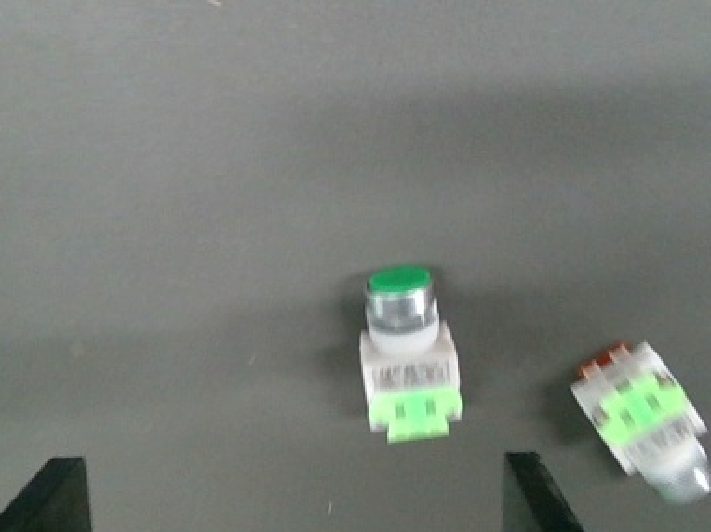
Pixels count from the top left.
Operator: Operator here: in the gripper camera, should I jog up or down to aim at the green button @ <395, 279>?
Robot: Up, in the camera frame.
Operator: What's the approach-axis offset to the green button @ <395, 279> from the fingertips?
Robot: About 12.0 centimetres along the axis.
